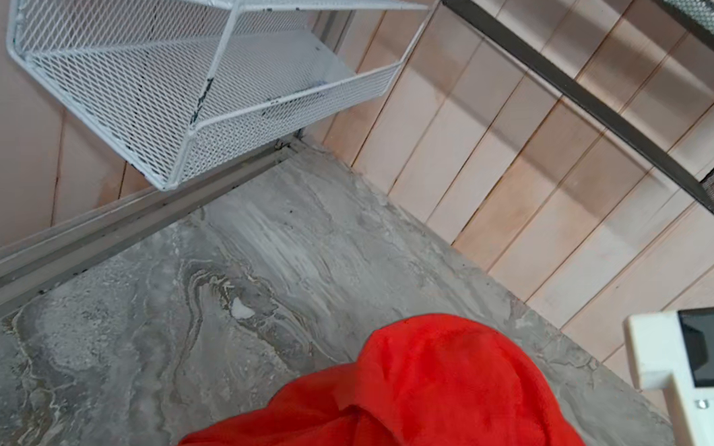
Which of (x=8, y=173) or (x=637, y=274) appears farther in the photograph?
(x=637, y=274)

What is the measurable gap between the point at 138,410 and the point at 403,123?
439 mm

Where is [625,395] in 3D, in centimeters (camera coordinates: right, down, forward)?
(35.4, 21.2, 55.0)

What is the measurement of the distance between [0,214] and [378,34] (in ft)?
1.39

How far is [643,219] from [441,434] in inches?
18.88

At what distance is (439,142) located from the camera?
605mm

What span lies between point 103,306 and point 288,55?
27.0 centimetres

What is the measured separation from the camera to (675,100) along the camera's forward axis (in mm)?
469

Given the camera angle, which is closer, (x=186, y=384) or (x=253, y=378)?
(x=186, y=384)

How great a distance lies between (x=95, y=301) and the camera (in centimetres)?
35.8

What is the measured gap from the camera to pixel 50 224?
17.12 inches

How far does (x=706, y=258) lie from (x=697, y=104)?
179 mm

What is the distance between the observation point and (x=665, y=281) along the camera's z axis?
53.9 centimetres

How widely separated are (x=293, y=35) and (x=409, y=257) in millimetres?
272

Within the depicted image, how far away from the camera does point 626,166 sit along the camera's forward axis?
1.698ft

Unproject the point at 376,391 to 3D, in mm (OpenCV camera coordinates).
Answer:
(9, 65, 185)

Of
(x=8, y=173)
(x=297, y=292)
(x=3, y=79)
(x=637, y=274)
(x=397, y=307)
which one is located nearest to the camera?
(x=3, y=79)

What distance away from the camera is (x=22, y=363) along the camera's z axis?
0.31 meters

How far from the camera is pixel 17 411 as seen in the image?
11.44 inches

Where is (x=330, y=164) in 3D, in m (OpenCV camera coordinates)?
(-0.032, -0.073, 0.631)

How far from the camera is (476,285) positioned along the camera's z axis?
0.58 meters

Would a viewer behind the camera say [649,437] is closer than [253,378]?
No

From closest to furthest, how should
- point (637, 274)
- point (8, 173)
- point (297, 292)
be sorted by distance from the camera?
1. point (8, 173)
2. point (297, 292)
3. point (637, 274)
